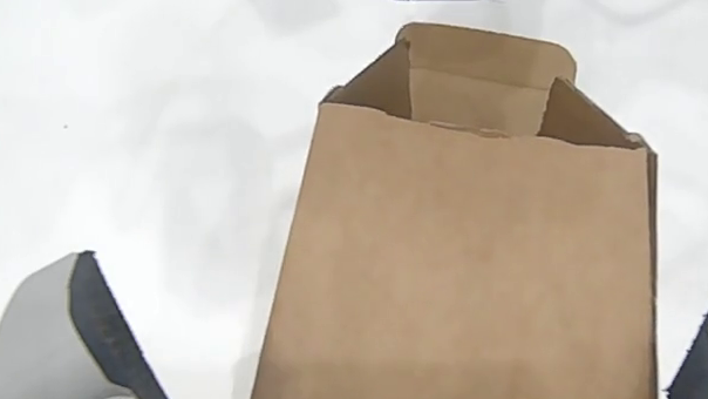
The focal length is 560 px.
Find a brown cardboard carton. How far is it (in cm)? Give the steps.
Position in the image: (465, 255)
Opposite edges: (289, 230), (656, 287)
Span in the image = √((656 − 289)² + (287 − 230)²) = 371 px
Actual span ≈ 8.0 cm
Distance = focal length × actual span / span in the image = 560 × 8.0 / 371 = 12.1 cm
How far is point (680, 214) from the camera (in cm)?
22.4
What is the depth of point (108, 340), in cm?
9.3
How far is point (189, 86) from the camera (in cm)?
23.6
